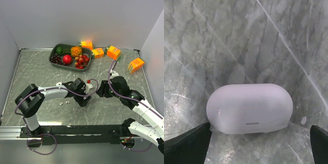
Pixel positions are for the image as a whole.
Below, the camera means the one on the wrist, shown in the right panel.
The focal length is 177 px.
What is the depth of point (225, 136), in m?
0.159
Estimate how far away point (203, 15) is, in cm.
12.6
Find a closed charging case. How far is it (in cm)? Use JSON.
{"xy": [250, 108], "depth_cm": 13.1}
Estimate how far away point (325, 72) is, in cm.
15.5
